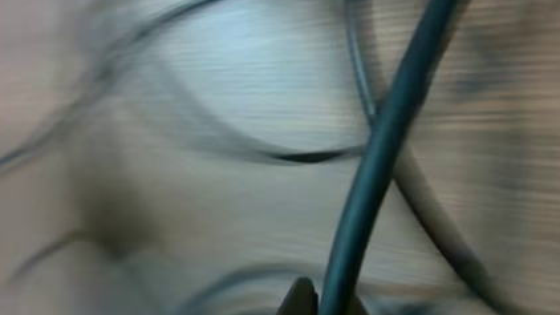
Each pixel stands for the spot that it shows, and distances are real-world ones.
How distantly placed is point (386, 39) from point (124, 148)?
0.524 ft

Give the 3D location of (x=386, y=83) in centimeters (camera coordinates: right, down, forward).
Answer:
(4.1, -2.9, 16.2)

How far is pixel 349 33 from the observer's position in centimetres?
16.8

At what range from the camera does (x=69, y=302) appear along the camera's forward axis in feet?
0.98

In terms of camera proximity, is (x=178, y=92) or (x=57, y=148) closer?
(x=178, y=92)

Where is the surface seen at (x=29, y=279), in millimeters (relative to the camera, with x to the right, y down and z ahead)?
(-172, 84, 320)

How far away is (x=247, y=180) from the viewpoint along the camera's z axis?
8.09 inches

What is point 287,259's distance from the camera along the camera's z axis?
199mm

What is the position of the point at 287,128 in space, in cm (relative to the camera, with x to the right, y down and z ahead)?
(0.4, -1.3, 19.0)

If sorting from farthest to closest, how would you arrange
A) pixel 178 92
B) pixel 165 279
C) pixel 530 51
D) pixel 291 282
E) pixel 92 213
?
pixel 92 213, pixel 165 279, pixel 178 92, pixel 291 282, pixel 530 51

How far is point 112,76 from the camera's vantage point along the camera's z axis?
0.25 m

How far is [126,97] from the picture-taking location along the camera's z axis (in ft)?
0.80

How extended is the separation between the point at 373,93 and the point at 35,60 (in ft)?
0.74

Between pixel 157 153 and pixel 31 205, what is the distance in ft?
0.42

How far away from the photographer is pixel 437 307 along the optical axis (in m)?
0.16

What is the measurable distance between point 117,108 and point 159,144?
0.120 feet

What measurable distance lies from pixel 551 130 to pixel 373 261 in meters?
0.08

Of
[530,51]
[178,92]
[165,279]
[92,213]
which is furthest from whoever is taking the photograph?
[92,213]

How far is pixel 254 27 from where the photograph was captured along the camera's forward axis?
19.2cm

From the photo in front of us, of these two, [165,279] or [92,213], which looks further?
[92,213]

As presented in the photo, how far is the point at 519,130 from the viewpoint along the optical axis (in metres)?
0.14

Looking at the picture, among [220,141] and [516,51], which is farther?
[220,141]

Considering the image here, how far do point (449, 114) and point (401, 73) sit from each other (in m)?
0.02
